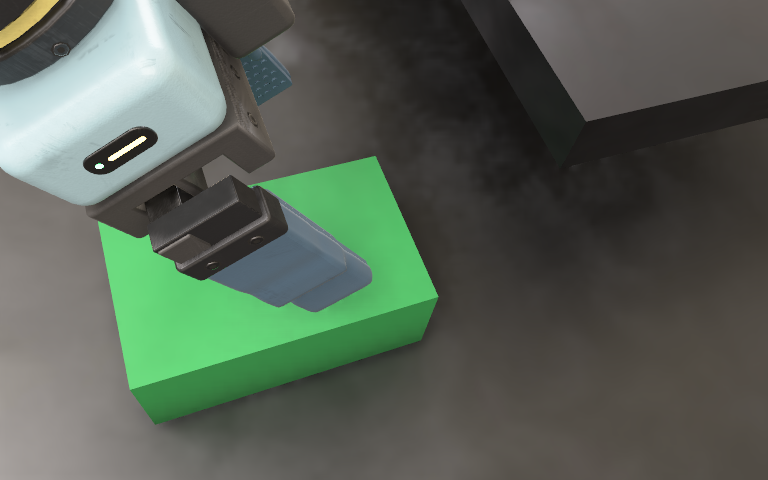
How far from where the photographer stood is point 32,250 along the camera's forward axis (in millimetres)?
331

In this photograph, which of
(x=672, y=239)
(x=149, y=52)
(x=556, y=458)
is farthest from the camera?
(x=672, y=239)

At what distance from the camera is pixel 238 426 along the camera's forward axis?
11.70 inches

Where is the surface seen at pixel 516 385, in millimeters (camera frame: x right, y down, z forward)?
(65, 71, 321)

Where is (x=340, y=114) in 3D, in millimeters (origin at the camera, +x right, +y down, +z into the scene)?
(-26, -76, 398)

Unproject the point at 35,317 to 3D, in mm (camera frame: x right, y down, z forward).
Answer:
(-167, 37, 313)

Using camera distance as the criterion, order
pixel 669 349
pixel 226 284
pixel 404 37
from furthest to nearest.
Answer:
pixel 404 37, pixel 669 349, pixel 226 284

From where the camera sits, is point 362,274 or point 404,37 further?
point 404,37

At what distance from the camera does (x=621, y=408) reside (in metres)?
0.321

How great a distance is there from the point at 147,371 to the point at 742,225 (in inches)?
13.23

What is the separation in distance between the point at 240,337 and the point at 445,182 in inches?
6.47

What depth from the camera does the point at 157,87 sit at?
142mm

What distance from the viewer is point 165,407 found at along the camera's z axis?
28.0 cm

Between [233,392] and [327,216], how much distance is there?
3.54 inches

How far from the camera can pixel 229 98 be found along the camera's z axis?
0.546ft

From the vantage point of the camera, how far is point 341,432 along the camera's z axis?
30.1 centimetres

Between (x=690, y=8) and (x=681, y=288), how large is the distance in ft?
0.487

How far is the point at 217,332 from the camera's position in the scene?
26.6 cm

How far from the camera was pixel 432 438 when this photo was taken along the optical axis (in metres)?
0.304

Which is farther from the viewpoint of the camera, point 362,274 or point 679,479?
point 679,479

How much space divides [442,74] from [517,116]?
0.184 feet

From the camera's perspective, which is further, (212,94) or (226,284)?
(226,284)

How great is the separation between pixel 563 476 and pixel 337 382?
113 millimetres
